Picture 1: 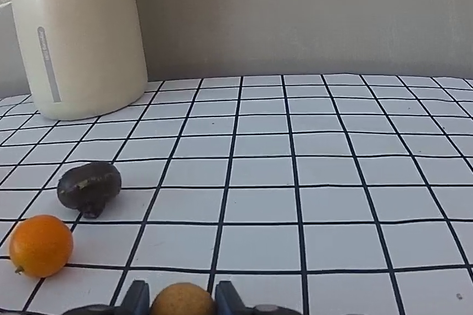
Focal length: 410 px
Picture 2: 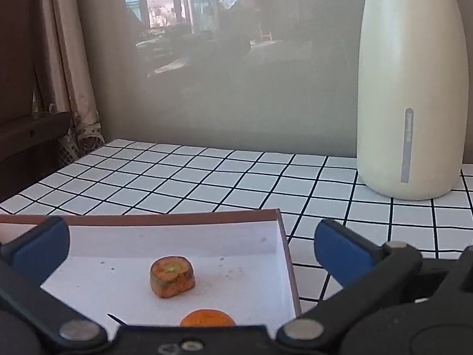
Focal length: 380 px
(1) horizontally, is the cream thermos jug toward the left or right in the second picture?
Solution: right
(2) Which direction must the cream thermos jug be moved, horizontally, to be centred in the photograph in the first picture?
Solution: right
